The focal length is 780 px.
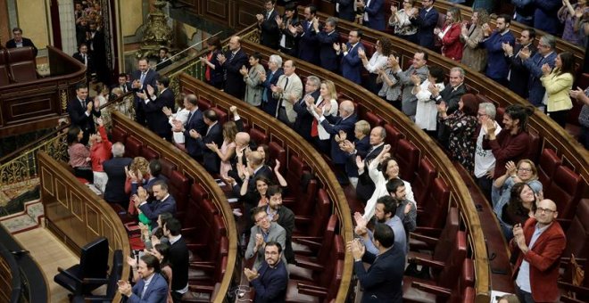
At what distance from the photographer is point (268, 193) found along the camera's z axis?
4285mm

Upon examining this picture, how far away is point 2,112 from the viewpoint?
7.68 metres

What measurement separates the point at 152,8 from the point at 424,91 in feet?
22.1

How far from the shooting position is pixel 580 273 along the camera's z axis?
3656 millimetres

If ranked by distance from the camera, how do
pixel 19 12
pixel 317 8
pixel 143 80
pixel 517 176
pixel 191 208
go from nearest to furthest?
pixel 517 176 → pixel 191 208 → pixel 143 80 → pixel 317 8 → pixel 19 12

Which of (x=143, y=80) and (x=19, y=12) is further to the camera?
(x=19, y=12)

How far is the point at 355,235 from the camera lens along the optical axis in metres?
4.31

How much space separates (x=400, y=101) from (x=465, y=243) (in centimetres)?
235

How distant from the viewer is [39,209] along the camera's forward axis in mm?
6684

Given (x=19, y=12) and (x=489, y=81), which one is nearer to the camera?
(x=489, y=81)

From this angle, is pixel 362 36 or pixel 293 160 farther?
pixel 362 36

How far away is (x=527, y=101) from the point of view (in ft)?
17.3

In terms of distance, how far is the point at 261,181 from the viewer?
14.8 ft

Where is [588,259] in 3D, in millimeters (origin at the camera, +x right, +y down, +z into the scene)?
(1348, 497, 3590)

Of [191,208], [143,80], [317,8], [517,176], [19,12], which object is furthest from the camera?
[19,12]

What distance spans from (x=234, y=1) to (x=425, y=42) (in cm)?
316

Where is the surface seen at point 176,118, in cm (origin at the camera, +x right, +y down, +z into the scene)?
(-91, -26, 606)

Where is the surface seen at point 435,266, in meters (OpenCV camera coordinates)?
(0.71, 0.58, 3.93)

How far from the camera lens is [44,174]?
631cm

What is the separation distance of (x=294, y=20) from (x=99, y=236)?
2697mm

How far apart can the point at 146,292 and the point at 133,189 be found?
1.55m

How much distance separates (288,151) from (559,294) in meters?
2.42

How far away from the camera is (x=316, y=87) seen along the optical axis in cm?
557
